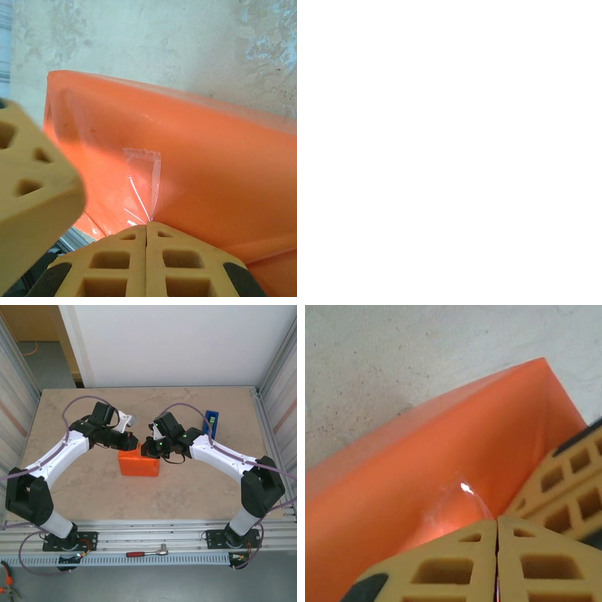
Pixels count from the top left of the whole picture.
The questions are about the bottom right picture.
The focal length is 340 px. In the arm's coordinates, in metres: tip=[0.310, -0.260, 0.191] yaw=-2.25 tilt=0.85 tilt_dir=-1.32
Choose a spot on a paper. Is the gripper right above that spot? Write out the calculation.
Paper: pixel (391, 488)
Spot straight below the gripper: (456, 522)
Error right in the image ≈ -0.024 m
Error up in the image ≈ 0.012 m
Image right, in the arm's axes = (cos(yaw), sin(yaw)) = (cos(-2.25), sin(-2.25)) = (-0.628, -0.778)
Image up, in the arm's axes = (-sin(yaw), cos(yaw)) = (0.778, -0.628)
Move = error right × image right + error up × image up = -0.024 × (-0.628, -0.778) + 0.012 × (0.778, -0.628) = (0.024, 0.011) m
New position = tip + move = (0.310, -0.260) + (0.024, 0.011) = (0.334, -0.249) m
Length of the move = √(0.024² + 0.011²) = 0.026 m
Lined up (within 0.02 m)? 0.026 ≥ 0.02, so no
